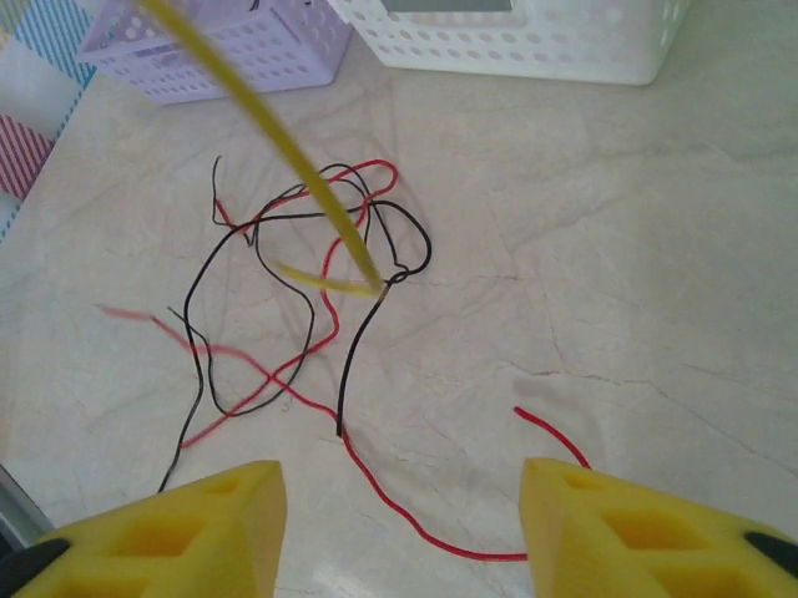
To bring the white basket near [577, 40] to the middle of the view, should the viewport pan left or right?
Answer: right
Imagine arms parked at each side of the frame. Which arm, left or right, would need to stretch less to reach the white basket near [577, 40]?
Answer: right
